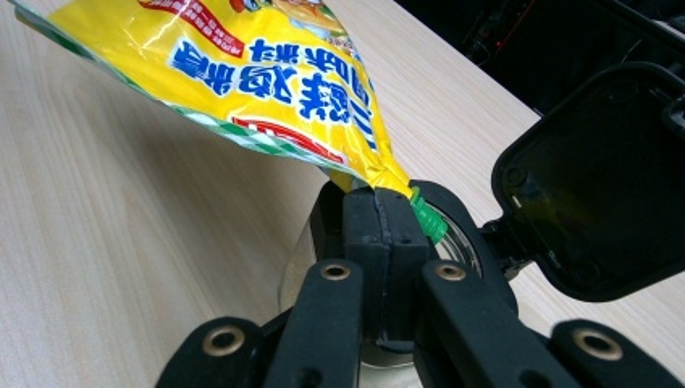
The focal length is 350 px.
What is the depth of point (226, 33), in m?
0.150
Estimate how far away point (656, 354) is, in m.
0.267
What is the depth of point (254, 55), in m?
0.146
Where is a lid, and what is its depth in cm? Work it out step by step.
Pixel: (588, 175)
Opposite edges: (588, 83), (588, 299)
Size in pixels = 299 - 83 = 216 px
Actual size ≈ 8.1 cm
Distance from the camera = focal length · actual size / size in pixels = 350 · 8.1 / 216 = 13.1 cm
